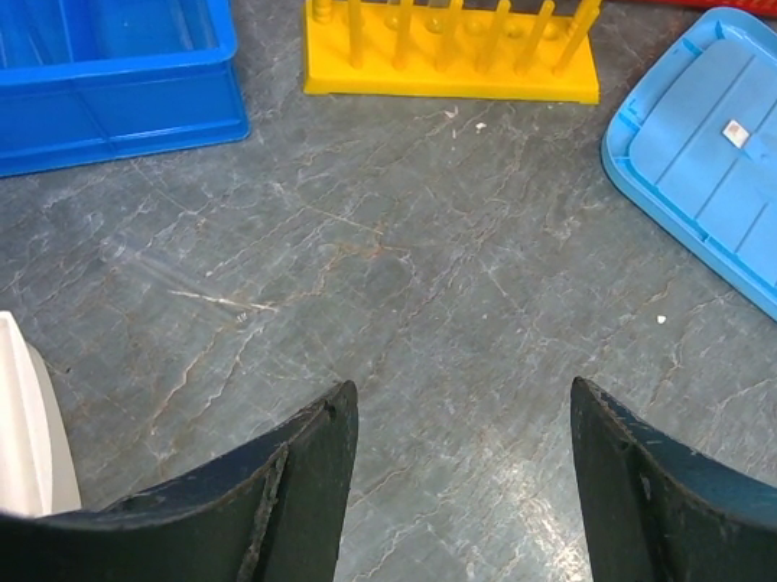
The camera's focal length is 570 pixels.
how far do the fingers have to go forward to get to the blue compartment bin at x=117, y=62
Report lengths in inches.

8.8 in

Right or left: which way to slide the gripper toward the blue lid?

Right

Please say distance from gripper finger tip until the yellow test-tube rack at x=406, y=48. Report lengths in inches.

13.4 in

